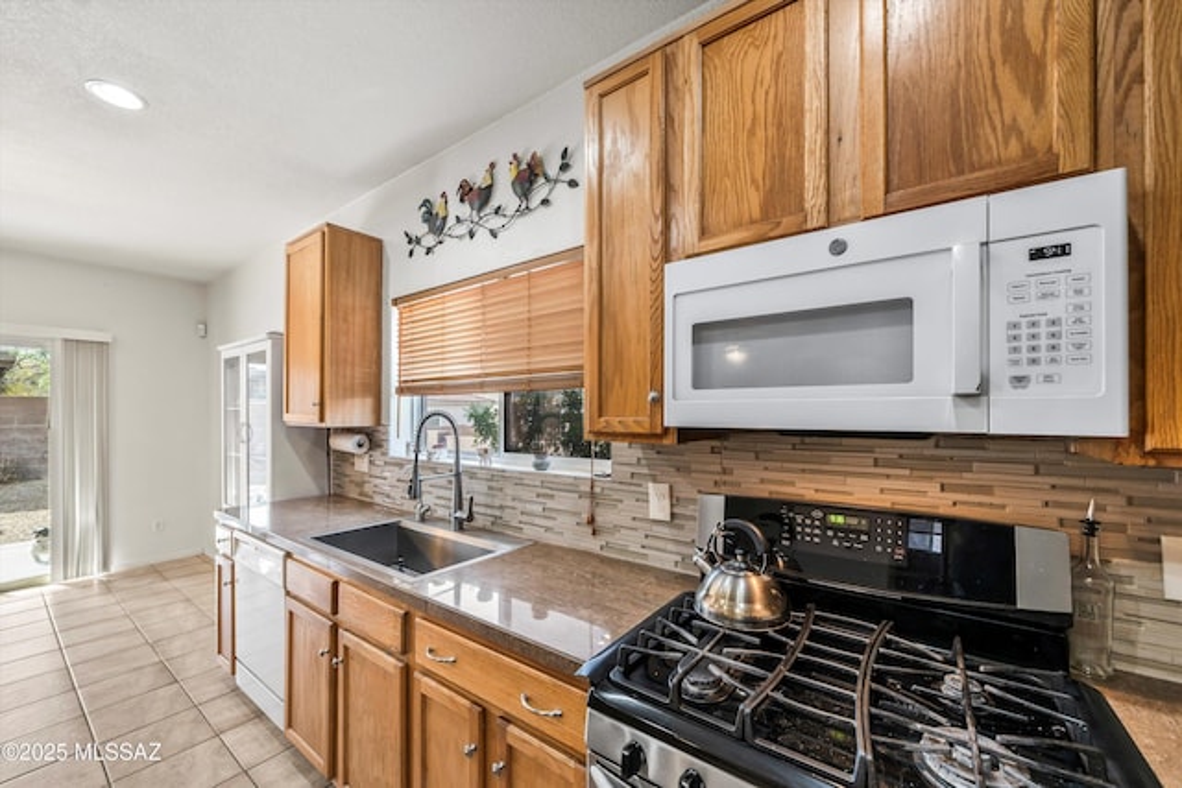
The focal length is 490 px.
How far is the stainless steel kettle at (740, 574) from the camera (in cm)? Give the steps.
Edge pixels: (741, 519), (741, 630)
Physical span ≈ 22.3 cm
Span in pixels = 630 − 519 = 111 px
Distance = focal length × physical span ÷ span in pixels = 490 × 22.3 ÷ 111 = 98.4 cm
